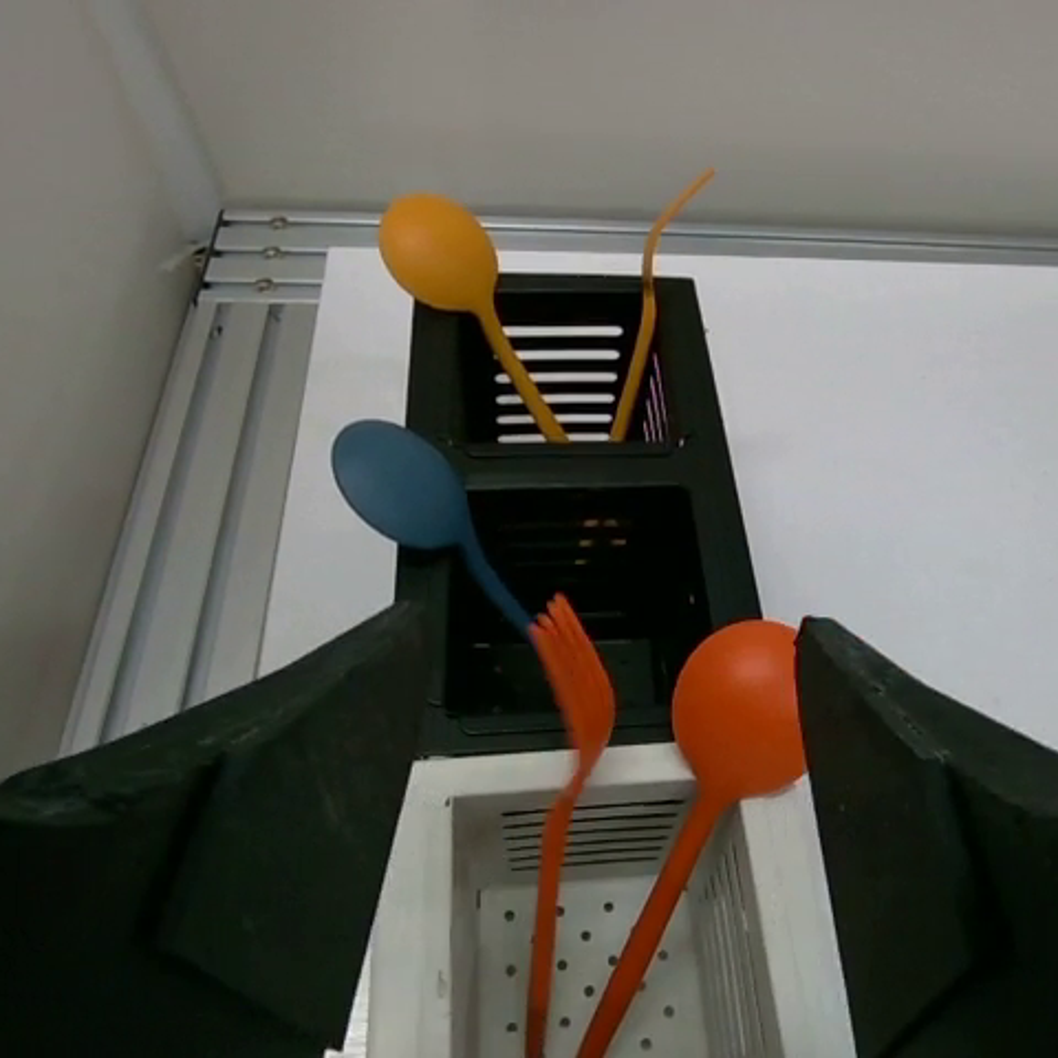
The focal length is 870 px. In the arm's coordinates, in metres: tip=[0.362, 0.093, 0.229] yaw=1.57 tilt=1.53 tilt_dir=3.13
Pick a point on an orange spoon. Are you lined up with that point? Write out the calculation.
Orange spoon: at (735, 695)
Where the gripper would land, going straight down: (573, 927)
Offset right in the picture ≈ 0.035 m
Offset up in the picture ≈ 0.021 m
Picture right, in the arm's axes = (cos(yaw), sin(yaw)) = (cos(1.57), sin(1.57)) = (0.001, 1.000)
Picture up, in the arm's axes = (-sin(yaw), cos(yaw)) = (-1.000, 0.001)
Move = offset right · picture right + offset up · picture up = 0.035 · (0.001, 1.000) + 0.021 · (-1.000, 0.001) = (-0.021, 0.035) m
Goal = tip + move = (0.362, 0.093) + (-0.021, 0.035) = (0.341, 0.128) m
Distance to move = √((-0.021)² + 0.035²) = 0.041 m
Lined up (within 0.02 m)? 0.041 ≥ 0.02, so no
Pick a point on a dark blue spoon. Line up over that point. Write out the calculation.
Dark blue spoon: at (395, 479)
Where the gripper would land, going straight down: (573, 927)
Offset right in the picture ≈ -0.058 m
Offset up in the picture ≈ 0.080 m
Picture right, in the arm's axes = (cos(yaw), sin(yaw)) = (cos(1.57), sin(1.57)) = (0.001, 1.000)
Picture up, in the arm's axes = (-sin(yaw), cos(yaw)) = (-1.000, 0.001)
Move = offset right · picture right + offset up · picture up = -0.058 · (0.001, 1.000) + 0.080 · (-1.000, 0.001) = (-0.080, -0.058) m
Goal = tip + move = (0.362, 0.093) + (-0.080, -0.058) = (0.282, 0.035) m
Distance to move = √((-0.080)² + (-0.058)²) = 0.099 m
Lined up before moving (within 0.02 m)? 0.099 ≥ 0.02, so no
